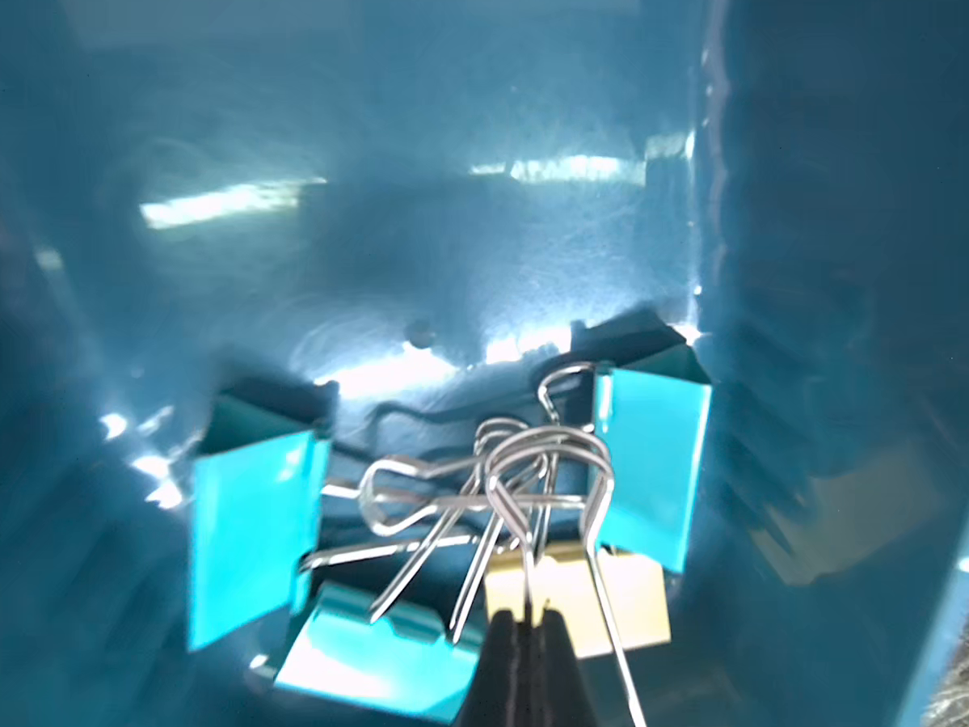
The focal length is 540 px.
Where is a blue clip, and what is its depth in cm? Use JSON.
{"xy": [391, 666], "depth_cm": 13.7}
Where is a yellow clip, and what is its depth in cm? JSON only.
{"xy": [634, 576], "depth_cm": 14.5}
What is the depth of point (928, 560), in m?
0.09
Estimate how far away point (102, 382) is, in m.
0.11
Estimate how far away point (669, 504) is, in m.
0.13
